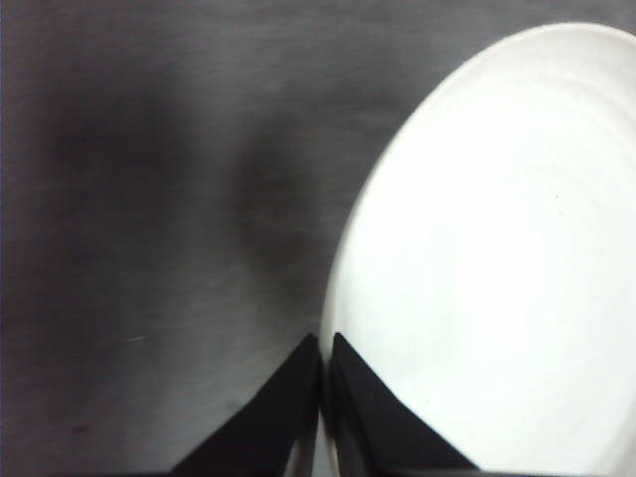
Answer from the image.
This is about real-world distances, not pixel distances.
Q: From pixel (52, 462), how far is pixel (93, 126)?
A: about 17.3 cm
Q: Less than 60 cm between the lens and pixel (191, 128)?
A: yes
Q: What's the depth of pixel (93, 126) in this frame?
A: about 25.4 cm
Q: Which is the far one, pixel (585, 132) or pixel (367, 266)?
A: pixel (585, 132)
Q: Does pixel (52, 462) lie beyond 50 cm of the camera?
A: no
Q: Estimate depth: pixel (237, 293).
A: about 26.3 cm
